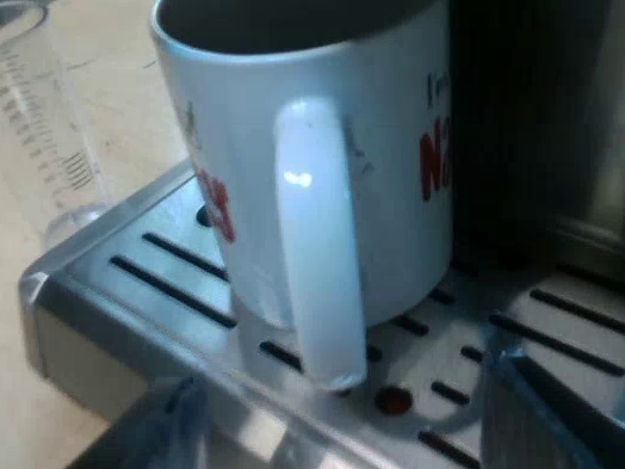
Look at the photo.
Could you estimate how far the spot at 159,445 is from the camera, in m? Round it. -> 0.10 m
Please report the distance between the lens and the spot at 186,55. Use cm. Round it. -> 18 cm
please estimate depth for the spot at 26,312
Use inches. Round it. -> 11 in
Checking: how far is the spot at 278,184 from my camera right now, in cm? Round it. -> 16 cm
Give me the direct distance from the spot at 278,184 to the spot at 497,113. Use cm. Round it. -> 11 cm
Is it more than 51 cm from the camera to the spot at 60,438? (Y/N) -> N
